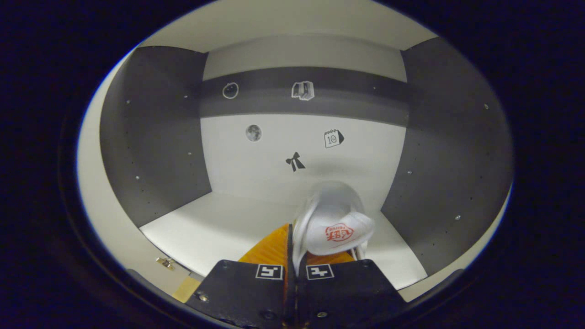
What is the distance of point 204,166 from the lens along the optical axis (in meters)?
0.346

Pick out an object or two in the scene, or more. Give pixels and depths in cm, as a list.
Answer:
- white shelf (220,228): 22.9 cm

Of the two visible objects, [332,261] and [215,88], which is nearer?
[332,261]

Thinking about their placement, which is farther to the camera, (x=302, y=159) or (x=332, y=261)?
(x=302, y=159)

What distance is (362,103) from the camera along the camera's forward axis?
23.3 cm

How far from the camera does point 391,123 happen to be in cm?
23.5

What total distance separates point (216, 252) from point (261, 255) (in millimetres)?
143

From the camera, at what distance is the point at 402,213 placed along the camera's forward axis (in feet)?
0.709

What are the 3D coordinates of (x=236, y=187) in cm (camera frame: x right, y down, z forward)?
(-15.2, 5.7, 36.3)

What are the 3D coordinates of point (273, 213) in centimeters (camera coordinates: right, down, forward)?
(-4.5, 11.5, 30.9)

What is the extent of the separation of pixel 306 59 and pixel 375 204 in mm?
405

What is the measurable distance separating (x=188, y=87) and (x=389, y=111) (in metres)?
0.443

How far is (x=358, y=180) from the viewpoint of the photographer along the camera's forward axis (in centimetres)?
29.8

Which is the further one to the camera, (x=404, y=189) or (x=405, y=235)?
(x=404, y=189)

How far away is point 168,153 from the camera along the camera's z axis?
0.719ft

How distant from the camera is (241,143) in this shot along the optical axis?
31.0 centimetres

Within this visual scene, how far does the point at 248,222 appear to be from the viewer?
0.265m

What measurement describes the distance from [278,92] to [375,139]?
0.221 m
